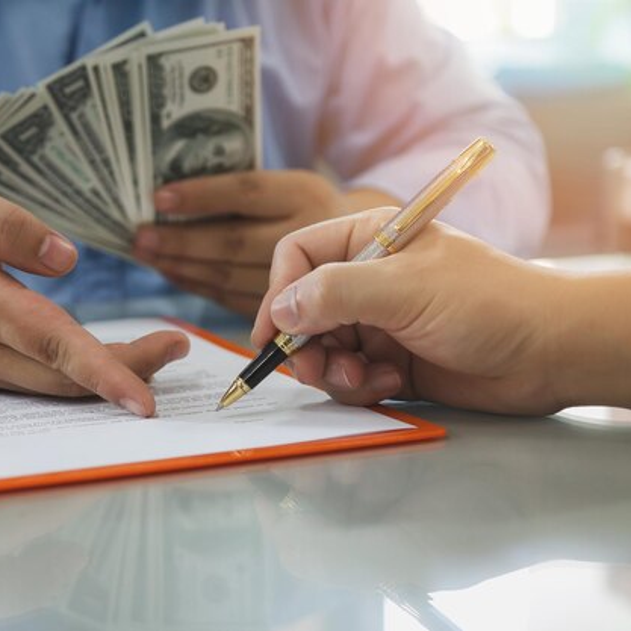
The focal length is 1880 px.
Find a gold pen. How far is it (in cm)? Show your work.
Pixel: (373, 250)
Endpoints: (218, 407), (491, 144)
Apparent span = sqrt((491 - 218)**2 + (407 - 144)**2) = 379 px
Actual span ~ 13.6 cm
Depth = focal length * actual span / apparent span = 1880 * 13.6 / 379 = 67.5 cm
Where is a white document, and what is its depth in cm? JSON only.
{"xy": [46, 428], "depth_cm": 65.9}
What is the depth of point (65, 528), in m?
0.574
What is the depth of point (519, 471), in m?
0.634
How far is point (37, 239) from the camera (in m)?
0.694
